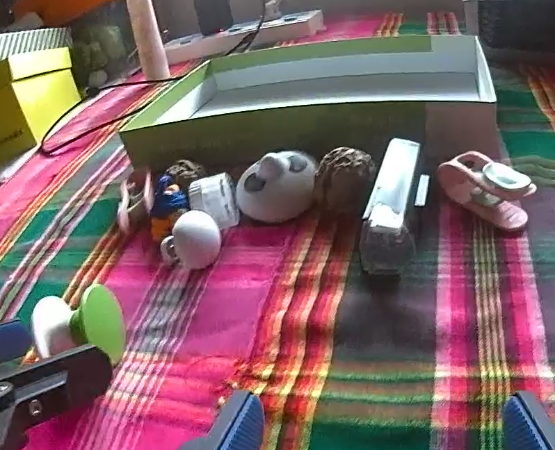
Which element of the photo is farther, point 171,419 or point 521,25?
point 521,25

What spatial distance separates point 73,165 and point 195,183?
23.1 cm

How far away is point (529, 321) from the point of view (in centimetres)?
12.9

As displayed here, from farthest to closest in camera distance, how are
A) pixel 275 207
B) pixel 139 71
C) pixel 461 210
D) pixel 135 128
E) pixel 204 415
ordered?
pixel 139 71 → pixel 135 128 → pixel 275 207 → pixel 461 210 → pixel 204 415

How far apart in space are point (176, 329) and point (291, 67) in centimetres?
27.1

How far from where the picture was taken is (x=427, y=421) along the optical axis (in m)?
0.112

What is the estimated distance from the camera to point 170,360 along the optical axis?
0.161 meters

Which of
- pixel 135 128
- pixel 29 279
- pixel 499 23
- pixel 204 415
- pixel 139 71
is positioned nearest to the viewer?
pixel 204 415

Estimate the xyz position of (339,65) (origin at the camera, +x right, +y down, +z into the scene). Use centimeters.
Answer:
(4.7, -13.8, 35.0)

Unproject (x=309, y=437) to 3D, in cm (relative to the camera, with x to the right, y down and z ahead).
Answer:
(0.8, 6.5, 12.0)

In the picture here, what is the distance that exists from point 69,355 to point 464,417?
0.425 ft

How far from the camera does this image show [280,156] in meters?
0.212

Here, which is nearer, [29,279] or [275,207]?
[275,207]

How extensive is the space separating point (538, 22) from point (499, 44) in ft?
0.141

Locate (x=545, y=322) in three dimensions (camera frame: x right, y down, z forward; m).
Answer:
(0.093, 0.033, 0.126)

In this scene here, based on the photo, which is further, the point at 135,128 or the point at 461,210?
the point at 135,128

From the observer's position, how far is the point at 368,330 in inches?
5.75

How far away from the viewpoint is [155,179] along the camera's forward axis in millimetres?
289

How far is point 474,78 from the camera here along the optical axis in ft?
1.004

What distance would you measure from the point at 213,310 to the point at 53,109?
0.520 metres

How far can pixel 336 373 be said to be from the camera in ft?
0.445

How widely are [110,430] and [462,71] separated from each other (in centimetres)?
34.4

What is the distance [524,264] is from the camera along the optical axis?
15.1cm
